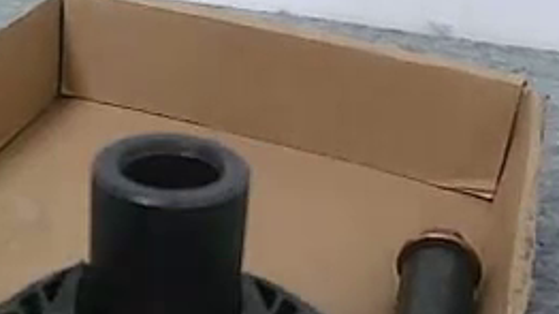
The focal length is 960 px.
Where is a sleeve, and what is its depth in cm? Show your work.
Location: (167, 276)
Opposite edges: (82, 289), (242, 297)
Apparent size = sqrt((242 - 82)**2 + (297 - 289)**2) = 160 px
Physical size ~ 1.9 cm
Depth = focal length * physical size / apparent size = 960 * 1.9 / 160 = 11.4 cm
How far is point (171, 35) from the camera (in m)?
0.307
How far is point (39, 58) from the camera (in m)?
0.306
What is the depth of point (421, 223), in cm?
27.8
